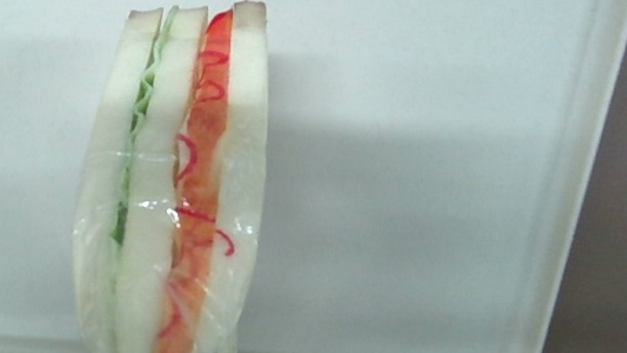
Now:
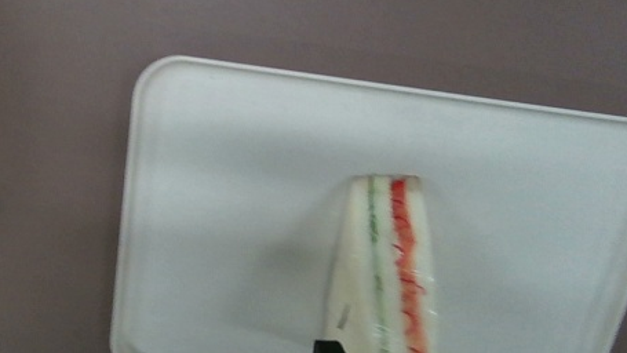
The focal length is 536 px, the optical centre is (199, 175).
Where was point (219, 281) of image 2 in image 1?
[24, 219]
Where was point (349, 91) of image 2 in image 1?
out of view
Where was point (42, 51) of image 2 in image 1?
out of view
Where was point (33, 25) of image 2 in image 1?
out of view
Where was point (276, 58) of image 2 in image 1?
out of view
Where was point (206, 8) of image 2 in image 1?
out of view
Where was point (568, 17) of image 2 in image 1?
out of view
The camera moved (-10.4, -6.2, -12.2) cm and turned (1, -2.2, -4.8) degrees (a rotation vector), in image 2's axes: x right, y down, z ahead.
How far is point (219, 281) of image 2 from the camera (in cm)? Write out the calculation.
Match in image 1: (24, 219)
Lens distortion: small
Corrected for the turn = (24, 219) rotated by (-1, 2.2, 4.8) degrees = (43, 214)
Parallax in x = 43 - 219 = -176 px
Pixels from centre = 43 - 199 = -156 px
Depth = (focal length × move right - pixels from centre × move ahead) / parallax = (536 × (-10.4) - (-156) × (-12.2)) / (-176) = (-5574.4 - 1903.2) / (-176) = -7477.6 / (-176) = 42.5 cm
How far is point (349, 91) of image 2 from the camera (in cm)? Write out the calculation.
Match in image 1: out of view, so can't triangulate
Depth by eye ≈ 37.6 cm
